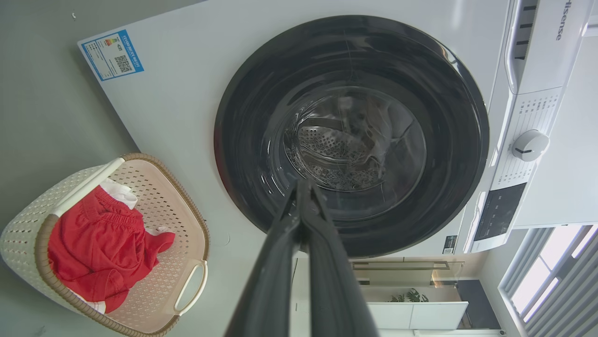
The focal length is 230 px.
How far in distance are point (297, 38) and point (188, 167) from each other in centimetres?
34.6

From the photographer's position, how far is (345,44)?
31.0 centimetres

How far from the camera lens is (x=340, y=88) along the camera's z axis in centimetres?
36.1

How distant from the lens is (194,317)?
0.71 metres

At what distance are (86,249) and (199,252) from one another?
20.4 cm

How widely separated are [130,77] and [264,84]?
26.4 centimetres

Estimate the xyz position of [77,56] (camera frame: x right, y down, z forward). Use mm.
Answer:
(-428, -237, 407)

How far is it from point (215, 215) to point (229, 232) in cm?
6.4

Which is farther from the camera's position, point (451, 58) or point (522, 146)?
point (522, 146)

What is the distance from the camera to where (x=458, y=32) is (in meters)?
0.30

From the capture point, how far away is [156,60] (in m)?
0.38

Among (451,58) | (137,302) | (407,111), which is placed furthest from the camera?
(137,302)

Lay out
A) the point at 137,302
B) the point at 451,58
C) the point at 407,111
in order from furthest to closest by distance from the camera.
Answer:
the point at 137,302, the point at 407,111, the point at 451,58

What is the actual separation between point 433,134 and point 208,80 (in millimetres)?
390

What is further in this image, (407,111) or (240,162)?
(240,162)

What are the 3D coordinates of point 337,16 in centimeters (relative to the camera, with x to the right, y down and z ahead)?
(5.2, -22.7, 31.0)

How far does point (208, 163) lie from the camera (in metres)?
0.48

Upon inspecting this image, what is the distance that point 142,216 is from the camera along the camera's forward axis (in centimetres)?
47.1

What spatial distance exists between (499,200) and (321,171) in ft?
1.31

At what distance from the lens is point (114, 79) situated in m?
0.41

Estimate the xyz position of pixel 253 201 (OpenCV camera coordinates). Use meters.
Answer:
(-0.100, 0.046, 0.487)

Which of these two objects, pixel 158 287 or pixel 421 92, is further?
pixel 158 287

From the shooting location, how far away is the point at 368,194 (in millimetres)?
508
